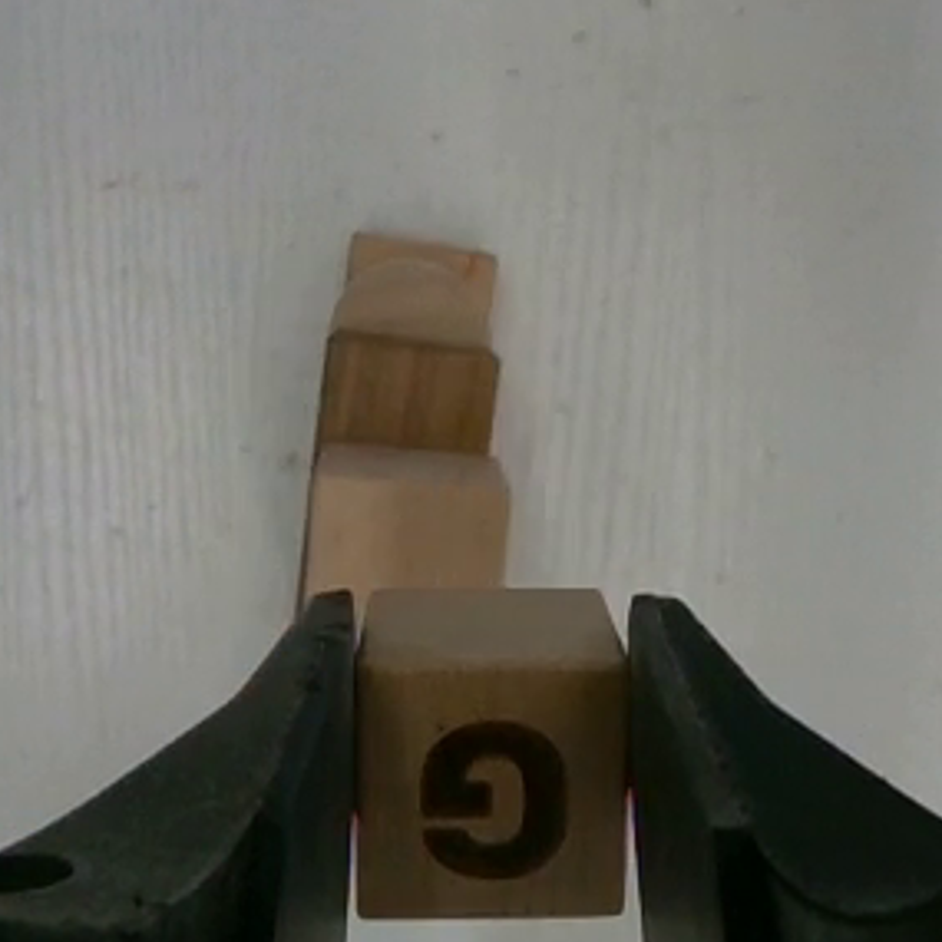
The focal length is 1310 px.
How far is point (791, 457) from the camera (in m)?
0.29
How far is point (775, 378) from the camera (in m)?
0.28
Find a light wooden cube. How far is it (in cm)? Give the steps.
Pixel: (487, 702)
Edge pixels: (492, 593), (492, 917)
Span in pixels = 917 - 593 = 324 px
Real span ~ 3.5 cm
Depth = focal length * real span / span in pixels = 1310 * 3.5 / 324 = 14.2 cm
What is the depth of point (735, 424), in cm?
28.5
